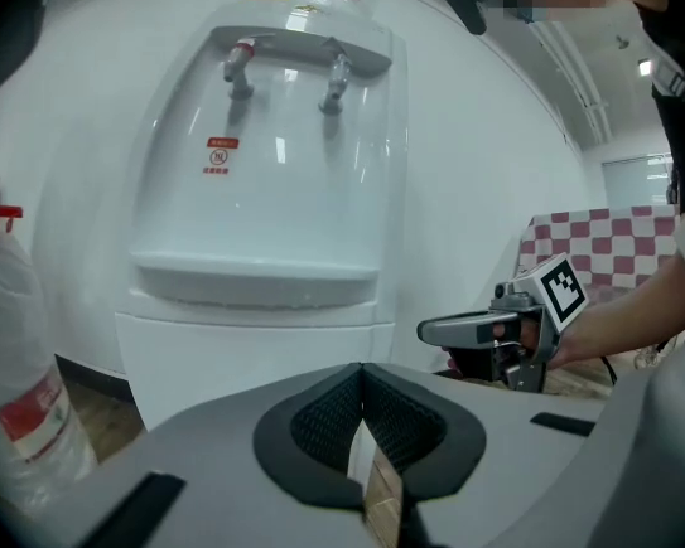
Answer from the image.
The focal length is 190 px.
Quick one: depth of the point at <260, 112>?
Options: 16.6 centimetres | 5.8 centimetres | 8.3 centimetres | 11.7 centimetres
16.6 centimetres
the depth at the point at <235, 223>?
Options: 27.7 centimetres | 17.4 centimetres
17.4 centimetres
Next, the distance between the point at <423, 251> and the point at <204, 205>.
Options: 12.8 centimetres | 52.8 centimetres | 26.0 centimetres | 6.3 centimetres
52.8 centimetres
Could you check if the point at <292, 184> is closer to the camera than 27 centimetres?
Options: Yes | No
Yes
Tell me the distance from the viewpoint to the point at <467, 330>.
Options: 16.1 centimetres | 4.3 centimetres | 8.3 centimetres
16.1 centimetres
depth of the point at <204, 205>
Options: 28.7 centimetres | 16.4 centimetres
16.4 centimetres
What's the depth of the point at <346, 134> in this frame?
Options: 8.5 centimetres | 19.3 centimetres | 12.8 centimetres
19.3 centimetres
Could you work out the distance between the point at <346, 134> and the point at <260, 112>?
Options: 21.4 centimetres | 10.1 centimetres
10.1 centimetres
